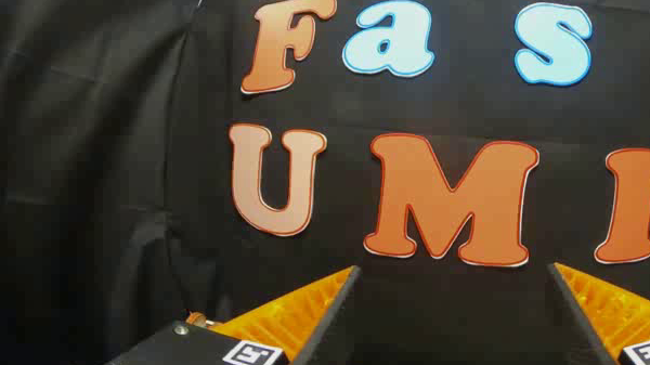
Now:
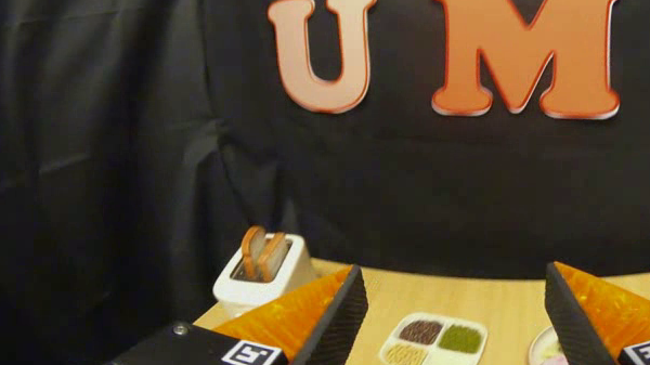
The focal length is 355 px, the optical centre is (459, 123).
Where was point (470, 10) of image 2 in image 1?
[404, 170]
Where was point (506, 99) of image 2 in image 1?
[428, 247]
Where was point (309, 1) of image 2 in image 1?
[267, 133]
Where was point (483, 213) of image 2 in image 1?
[401, 340]
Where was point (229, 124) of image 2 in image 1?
[178, 218]
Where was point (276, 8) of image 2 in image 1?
[237, 130]
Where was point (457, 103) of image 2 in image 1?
[385, 247]
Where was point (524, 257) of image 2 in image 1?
out of view
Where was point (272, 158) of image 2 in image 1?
[212, 260]
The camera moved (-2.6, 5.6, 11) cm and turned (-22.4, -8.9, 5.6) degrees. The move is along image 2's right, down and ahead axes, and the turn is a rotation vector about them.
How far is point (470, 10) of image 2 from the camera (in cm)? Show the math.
Match in image 1: (404, 170)
Lens distortion: too large to triangulate
Estimated depth ≈ 63.9 cm
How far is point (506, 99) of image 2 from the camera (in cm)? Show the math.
Match in image 1: (428, 247)
Lens distortion: too large to triangulate
Estimated depth ≈ 67.6 cm
